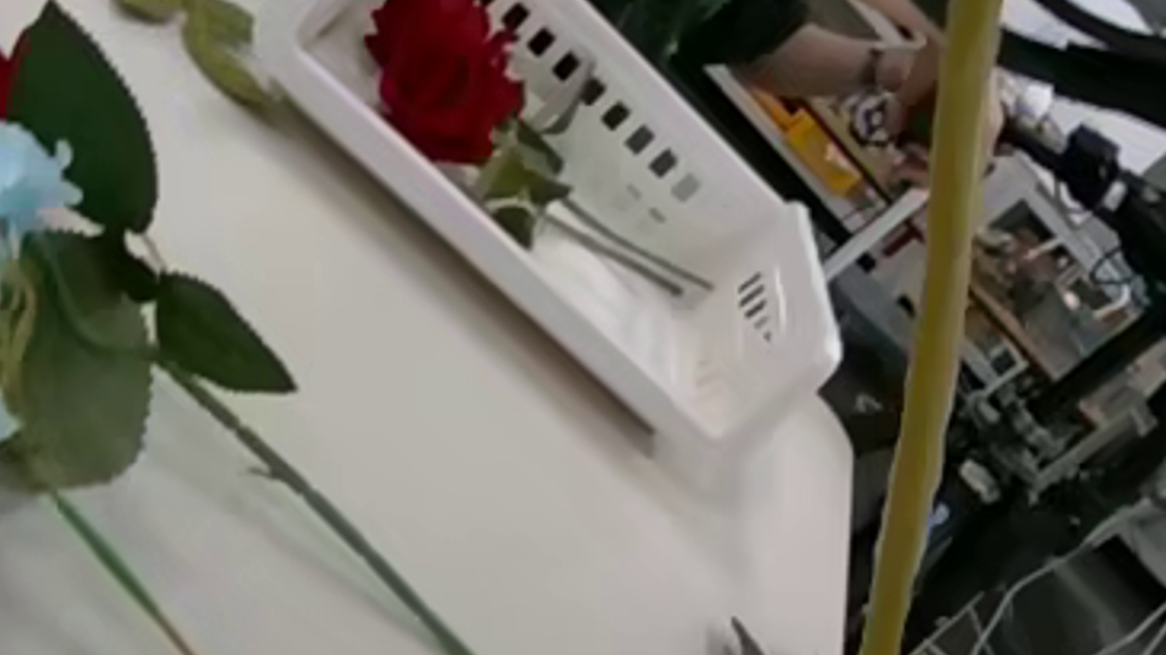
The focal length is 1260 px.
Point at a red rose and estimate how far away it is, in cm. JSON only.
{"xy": [442, 65], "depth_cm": 72.4}
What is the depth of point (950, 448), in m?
1.269
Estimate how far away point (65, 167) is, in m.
0.381
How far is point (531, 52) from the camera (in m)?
0.894
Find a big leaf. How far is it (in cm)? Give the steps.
Location: (59, 78)
Endpoints: (22, 40), (151, 211)
Span in the image = √((151 - 22)² + (211 - 40)²) = 214 px
Actual span ≈ 6.3 cm
Distance from the camera = focal length × actual span / span in the image = 1260 × 6.3 / 214 = 37.1 cm
